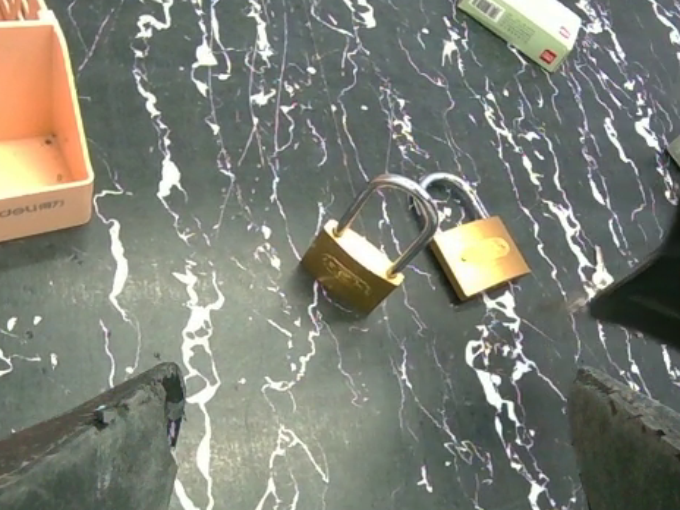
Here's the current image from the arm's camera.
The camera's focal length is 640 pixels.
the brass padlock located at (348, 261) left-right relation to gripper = Left
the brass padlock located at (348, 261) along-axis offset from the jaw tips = 18.3 cm
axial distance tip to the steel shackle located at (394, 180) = 27.6 cm
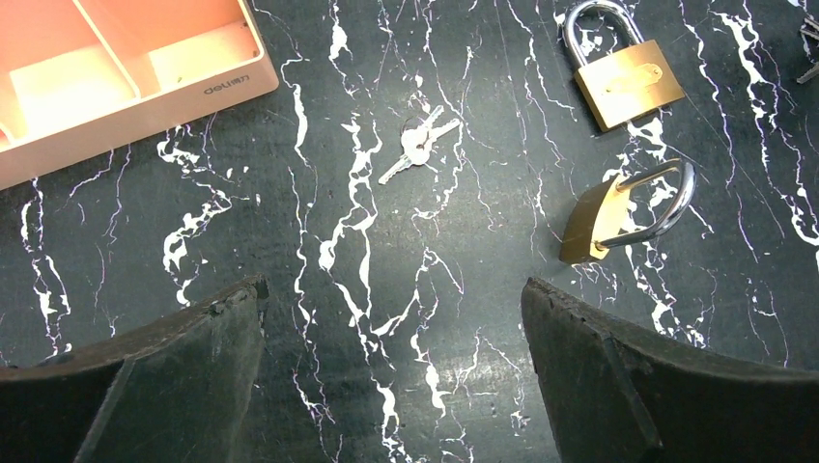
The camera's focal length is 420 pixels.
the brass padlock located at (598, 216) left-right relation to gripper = Right
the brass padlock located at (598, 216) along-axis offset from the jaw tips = 9.4 cm
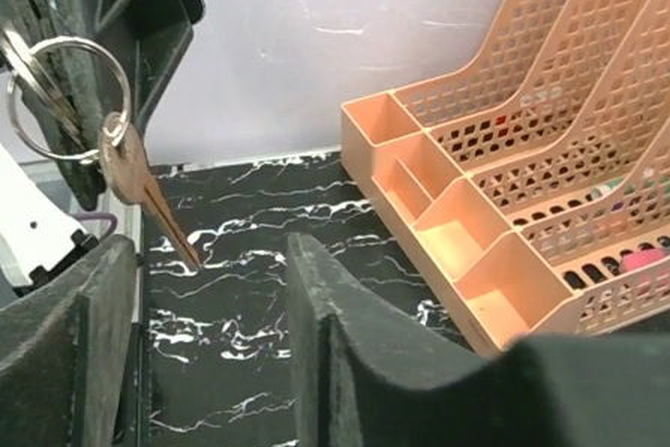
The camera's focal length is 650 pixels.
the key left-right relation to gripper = Left
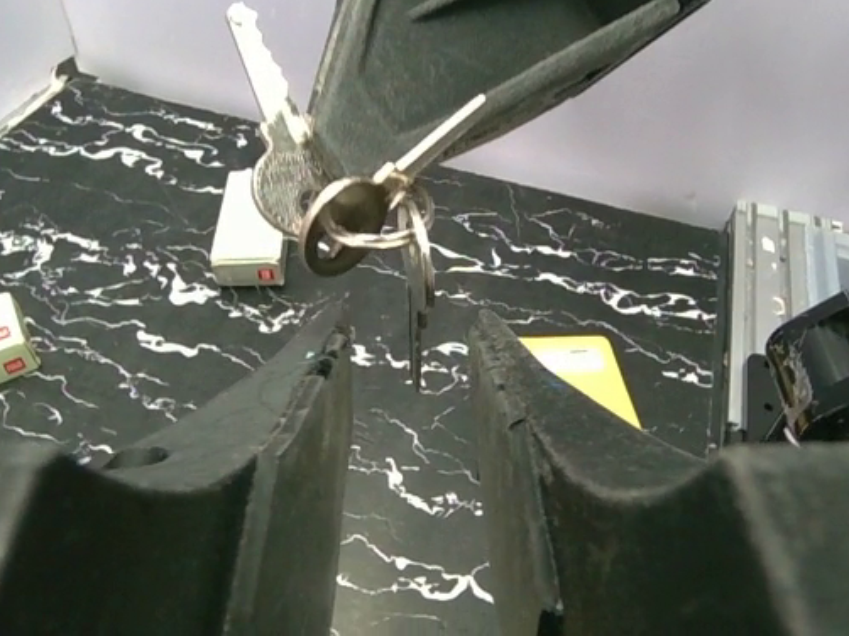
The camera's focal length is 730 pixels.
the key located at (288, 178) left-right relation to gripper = Left
